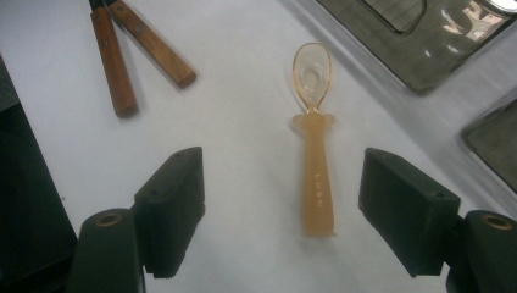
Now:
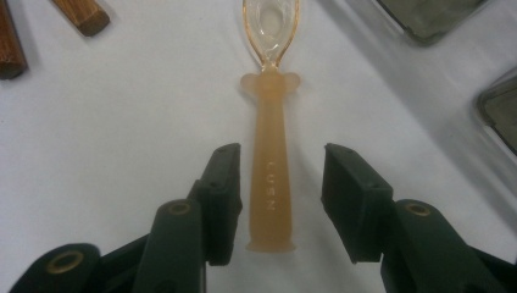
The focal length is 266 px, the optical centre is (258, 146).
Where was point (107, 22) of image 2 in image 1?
[194, 79]
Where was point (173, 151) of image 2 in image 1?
[243, 169]
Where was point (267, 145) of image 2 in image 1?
[314, 163]
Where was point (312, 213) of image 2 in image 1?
[347, 214]
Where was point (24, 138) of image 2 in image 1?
[135, 159]
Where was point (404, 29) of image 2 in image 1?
[405, 84]
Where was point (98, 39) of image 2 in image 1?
[187, 91]
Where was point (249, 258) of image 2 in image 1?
[301, 247]
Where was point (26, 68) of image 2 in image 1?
[137, 111]
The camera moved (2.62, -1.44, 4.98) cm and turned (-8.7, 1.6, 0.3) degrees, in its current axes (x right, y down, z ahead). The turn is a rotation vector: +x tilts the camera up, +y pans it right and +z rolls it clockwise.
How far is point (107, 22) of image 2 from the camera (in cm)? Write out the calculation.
Match in image 1: (194, 79)
Lens distortion: small
Without the rotation = (194, 79) rotated by (8.7, -1.6, -0.3) degrees = (182, 34)
Shift in x = 182 − 107 = 75 px
Pixels from centre = 182 − 258 = -76 px
Depth = (focal length × move right − pixels from centre × move ahead) / shift = (266 × 2.62 − (-76) × 4.98) / 75 = (696.92 − (-378.48)) / 75 = 1075.4 / 75 = 14.3 cm
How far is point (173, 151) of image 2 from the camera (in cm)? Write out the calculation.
Match in image 1: (243, 169)
Lens distortion: small
Without the rotation = (243, 169) rotated by (8.7, -1.6, -0.3) degrees = (236, 129)
Shift in x = 236 − 173 = 63 px
Pixels from centre = 236 − 258 = -22 px
Depth = (focal length × move right − pixels from centre × move ahead) / shift = (266 × 2.62 − (-22) × 4.98) / 63 = (696.92 − (-109.56)) / 63 = 806.48 / 63 = 12.8 cm
